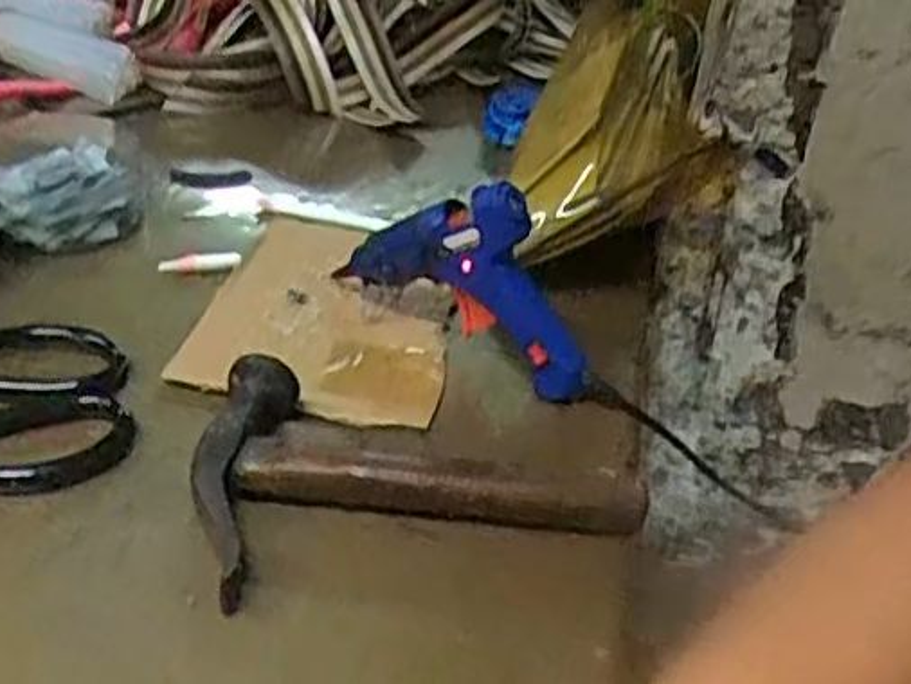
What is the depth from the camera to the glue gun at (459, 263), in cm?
51.2
